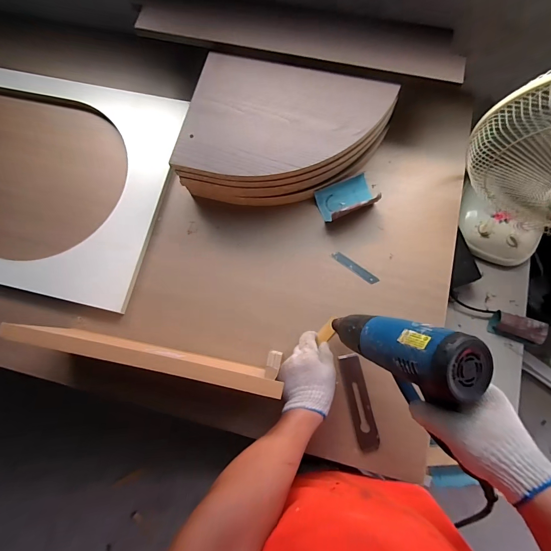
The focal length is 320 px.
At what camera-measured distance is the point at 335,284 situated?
0.64 m

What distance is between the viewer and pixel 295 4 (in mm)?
655

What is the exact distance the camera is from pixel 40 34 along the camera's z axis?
3.608ft

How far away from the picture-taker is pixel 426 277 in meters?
0.62

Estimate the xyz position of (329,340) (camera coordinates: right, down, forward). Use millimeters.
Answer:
(101, 121, 603)

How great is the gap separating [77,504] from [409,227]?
190.4cm

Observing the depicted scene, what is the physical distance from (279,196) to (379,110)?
23.8cm

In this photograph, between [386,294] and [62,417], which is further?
[62,417]

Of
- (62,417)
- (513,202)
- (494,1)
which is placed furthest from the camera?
(62,417)

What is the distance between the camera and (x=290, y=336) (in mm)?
642

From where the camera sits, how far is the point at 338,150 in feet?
1.89

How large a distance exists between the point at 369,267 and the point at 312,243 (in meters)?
0.12

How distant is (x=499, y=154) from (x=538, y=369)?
1.12m

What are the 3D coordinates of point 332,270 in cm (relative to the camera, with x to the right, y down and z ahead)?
(11.3, -1.0, 64.5)

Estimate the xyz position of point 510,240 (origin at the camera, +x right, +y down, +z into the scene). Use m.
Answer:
(0.573, -0.084, 0.789)

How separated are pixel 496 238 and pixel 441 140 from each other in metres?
0.29

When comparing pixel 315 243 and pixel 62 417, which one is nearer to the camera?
pixel 315 243

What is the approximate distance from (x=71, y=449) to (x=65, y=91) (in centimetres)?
146.2

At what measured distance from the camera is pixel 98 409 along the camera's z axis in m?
1.51

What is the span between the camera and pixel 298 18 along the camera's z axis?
0.68 metres

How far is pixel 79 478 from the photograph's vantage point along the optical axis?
4.972ft

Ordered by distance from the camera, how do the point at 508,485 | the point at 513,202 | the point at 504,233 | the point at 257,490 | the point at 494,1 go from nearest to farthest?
the point at 508,485
the point at 257,490
the point at 494,1
the point at 513,202
the point at 504,233

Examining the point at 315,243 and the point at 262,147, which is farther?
the point at 315,243
